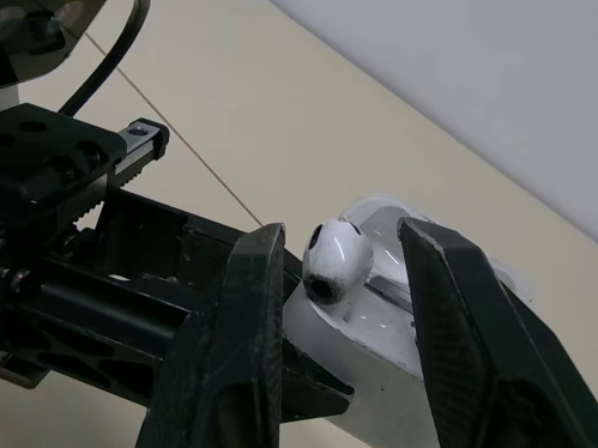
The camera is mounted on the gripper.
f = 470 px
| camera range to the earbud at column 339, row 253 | 98 millimetres |
